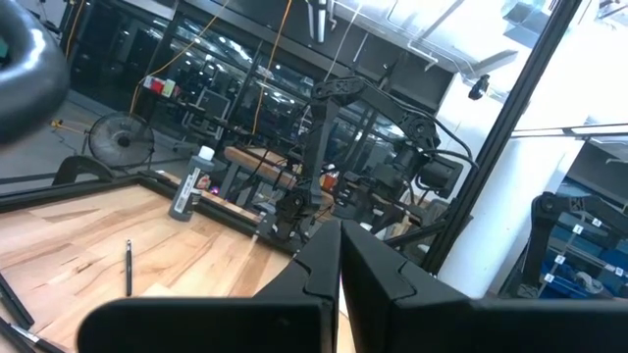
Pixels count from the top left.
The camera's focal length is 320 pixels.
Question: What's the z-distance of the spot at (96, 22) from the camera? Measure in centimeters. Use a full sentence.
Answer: From the viewpoint of this photo, the spot at (96, 22) is 405.0 centimeters away.

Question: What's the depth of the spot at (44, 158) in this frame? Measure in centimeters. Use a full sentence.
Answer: The estimated depth of the spot at (44, 158) from the camera is 265.9 centimeters.

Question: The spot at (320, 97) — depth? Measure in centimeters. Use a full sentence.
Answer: The depth of the spot at (320, 97) is 76.2 centimeters.

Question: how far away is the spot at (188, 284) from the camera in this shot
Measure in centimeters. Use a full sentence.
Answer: The spot at (188, 284) is at a depth of 47.5 centimeters.

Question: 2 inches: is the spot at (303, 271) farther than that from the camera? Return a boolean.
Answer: true

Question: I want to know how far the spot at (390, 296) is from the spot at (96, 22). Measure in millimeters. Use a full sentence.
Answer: The actual distance between the spot at (390, 296) and the spot at (96, 22) is close to 5312 millimeters.

